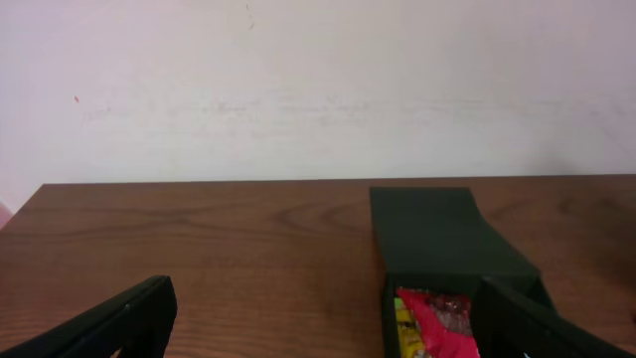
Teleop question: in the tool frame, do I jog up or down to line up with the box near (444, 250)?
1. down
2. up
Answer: 1. down
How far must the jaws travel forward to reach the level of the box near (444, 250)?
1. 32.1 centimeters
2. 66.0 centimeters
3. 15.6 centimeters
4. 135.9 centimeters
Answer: 1. 32.1 centimeters
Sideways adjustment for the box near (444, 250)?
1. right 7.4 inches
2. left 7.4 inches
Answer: 1. right 7.4 inches
